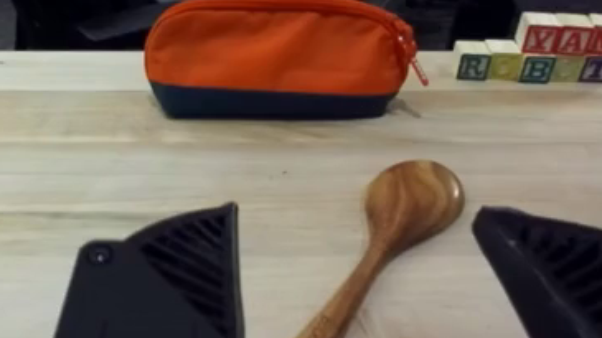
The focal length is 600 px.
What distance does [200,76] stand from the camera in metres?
0.52

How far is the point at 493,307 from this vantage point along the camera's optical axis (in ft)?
1.28

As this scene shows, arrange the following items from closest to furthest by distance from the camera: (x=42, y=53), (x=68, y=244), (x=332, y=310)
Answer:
(x=332, y=310), (x=68, y=244), (x=42, y=53)

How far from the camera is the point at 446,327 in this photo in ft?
1.22

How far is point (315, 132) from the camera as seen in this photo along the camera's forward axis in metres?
0.54

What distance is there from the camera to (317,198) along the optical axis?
0.46 meters

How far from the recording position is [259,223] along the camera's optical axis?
1.423 feet

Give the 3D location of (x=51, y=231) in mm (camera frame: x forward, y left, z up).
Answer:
(406, 176, -44)

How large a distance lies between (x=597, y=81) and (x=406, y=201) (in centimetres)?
32.1

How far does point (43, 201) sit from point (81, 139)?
0.09 meters

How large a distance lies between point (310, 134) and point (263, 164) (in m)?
0.06

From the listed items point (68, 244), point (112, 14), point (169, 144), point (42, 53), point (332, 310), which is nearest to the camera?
point (332, 310)

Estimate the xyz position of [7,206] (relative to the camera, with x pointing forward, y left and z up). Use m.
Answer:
(0.422, 0.218, -0.028)

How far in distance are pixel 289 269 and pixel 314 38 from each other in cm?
22.2

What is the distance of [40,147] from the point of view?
0.49 metres

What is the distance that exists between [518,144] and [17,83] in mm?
472

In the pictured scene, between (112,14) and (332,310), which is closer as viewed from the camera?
(332,310)

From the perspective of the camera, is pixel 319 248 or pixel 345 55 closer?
pixel 319 248

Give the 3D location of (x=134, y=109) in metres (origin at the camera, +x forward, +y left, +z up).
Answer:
(0.545, 0.155, 0.055)

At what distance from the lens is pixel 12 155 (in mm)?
473

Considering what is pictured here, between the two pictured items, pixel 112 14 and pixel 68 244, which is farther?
pixel 112 14

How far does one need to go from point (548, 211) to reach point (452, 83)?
198mm

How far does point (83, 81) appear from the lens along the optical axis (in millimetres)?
579
